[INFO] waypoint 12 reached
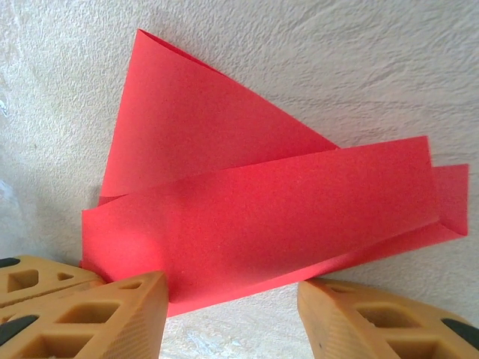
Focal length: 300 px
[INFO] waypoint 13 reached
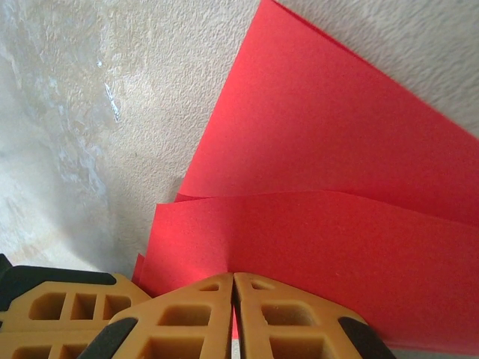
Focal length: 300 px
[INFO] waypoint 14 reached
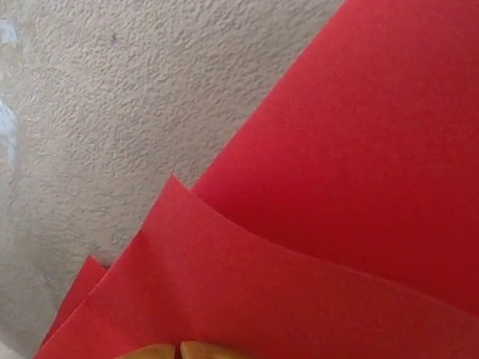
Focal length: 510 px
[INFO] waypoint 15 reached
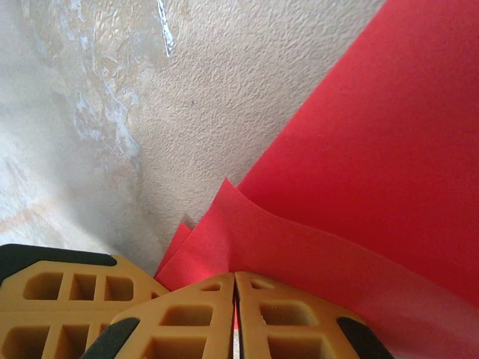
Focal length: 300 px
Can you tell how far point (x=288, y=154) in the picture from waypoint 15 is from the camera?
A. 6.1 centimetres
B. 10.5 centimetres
A
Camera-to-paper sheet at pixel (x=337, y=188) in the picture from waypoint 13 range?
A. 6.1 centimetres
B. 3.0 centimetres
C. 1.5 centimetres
A
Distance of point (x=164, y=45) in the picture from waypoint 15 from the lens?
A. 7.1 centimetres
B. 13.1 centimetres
A
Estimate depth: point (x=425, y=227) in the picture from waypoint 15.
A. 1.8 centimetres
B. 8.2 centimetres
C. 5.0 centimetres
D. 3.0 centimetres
C
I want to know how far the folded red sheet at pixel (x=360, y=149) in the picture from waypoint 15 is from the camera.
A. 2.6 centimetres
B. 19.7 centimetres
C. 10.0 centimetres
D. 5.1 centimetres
D
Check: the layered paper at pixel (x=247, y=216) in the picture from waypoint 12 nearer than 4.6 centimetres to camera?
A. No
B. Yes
A
